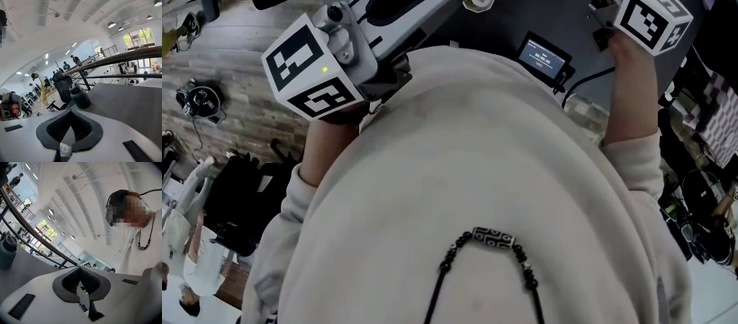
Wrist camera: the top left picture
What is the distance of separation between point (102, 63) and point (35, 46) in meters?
2.683

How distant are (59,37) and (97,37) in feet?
10.347

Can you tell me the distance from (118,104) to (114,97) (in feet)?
0.264

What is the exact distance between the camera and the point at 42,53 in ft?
6.077

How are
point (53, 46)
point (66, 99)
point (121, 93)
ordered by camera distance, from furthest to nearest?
point (53, 46) > point (66, 99) > point (121, 93)

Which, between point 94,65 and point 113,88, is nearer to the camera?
point 113,88

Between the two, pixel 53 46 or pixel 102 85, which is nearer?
pixel 102 85

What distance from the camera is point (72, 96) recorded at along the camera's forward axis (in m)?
0.420

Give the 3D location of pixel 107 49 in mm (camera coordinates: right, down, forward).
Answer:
(2471, -2820, 4529)

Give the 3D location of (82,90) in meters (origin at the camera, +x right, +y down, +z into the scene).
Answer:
(0.014, 0.075, 0.428)

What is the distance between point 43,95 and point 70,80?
1493 millimetres

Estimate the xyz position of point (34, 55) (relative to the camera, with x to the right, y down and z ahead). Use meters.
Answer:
(-1.864, -1.105, 1.668)

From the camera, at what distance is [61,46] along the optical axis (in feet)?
7.584

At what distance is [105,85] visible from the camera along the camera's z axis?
2.001ft

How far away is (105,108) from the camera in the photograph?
36.8cm

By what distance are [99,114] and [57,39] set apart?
10.315 ft

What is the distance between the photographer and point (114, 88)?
49.8 centimetres

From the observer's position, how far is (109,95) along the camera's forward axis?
453 millimetres

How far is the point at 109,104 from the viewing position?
384 mm

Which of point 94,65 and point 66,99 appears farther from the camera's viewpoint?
point 66,99

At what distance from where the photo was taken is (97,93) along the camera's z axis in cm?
55.7

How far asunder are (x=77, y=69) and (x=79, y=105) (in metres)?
0.766

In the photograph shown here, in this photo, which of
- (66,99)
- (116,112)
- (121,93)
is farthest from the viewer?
(66,99)
